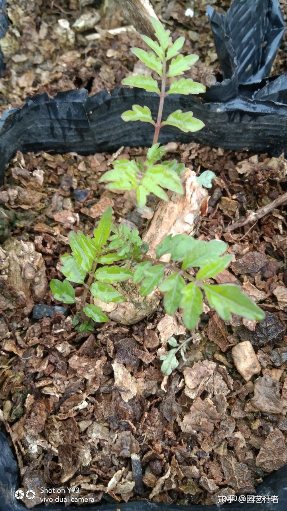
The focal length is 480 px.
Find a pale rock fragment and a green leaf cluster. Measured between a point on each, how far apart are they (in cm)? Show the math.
Pale rock fragment: at (245, 359), depth ≈ 24.0 cm
Green leaf cluster: at (178, 119), depth ≈ 20.9 cm
Offset in the image plane ≈ 11.6 cm
Depth offset = 24.0 - 20.9 = 3.1 cm
Total distance = √(offset in the image plane² + depth offset²) = √(11.6² + 3.1²) = 12.0 cm
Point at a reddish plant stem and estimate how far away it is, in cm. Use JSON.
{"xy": [161, 104], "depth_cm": 20.9}
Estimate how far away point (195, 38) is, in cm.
32.6
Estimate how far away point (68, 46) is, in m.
0.327
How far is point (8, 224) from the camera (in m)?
0.261
